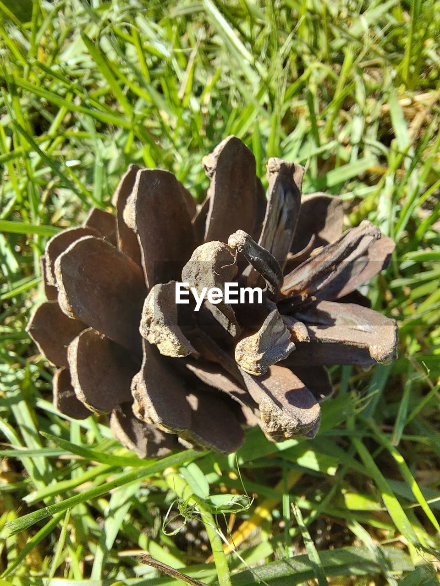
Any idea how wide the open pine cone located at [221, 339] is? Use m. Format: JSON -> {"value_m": 0.072}
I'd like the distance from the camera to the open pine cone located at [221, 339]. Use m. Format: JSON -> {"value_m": 0.126}
